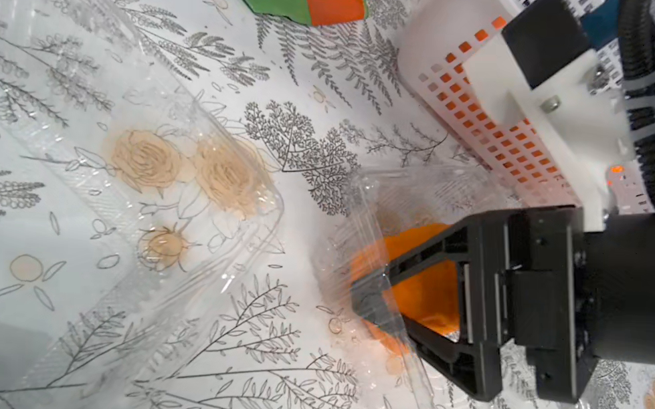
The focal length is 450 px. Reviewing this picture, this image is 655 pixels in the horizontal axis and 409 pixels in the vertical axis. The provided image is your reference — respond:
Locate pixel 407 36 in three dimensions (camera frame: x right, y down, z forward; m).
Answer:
(0.061, -0.116, 0.351)

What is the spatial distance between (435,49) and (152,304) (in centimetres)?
25.0

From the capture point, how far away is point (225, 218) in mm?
218

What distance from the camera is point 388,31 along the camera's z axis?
0.39 meters

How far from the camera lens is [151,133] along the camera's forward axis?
214 millimetres

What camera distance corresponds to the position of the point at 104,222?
18.4cm

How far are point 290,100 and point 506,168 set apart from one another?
0.685ft

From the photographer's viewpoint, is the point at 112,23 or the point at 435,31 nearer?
the point at 112,23

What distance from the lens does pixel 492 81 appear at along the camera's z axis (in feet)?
0.64

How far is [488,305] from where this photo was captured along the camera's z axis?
0.531 ft

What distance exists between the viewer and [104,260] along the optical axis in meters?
0.18

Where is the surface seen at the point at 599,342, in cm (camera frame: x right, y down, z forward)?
(10.2, 4.8, 15.9)

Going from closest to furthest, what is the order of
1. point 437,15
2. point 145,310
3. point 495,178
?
point 145,310 → point 437,15 → point 495,178

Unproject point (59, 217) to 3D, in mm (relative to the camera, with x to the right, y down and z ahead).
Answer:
(-99, 6, 175)

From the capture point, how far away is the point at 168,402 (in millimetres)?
168

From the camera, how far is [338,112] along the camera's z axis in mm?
306

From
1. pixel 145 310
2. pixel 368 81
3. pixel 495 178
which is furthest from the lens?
pixel 495 178

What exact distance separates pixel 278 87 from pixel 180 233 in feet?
0.38

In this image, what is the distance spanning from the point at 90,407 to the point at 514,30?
205 mm

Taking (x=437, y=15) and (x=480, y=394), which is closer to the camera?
(x=480, y=394)

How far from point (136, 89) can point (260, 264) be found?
0.308 feet

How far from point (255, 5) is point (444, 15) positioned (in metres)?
0.12

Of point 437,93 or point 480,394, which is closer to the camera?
point 480,394
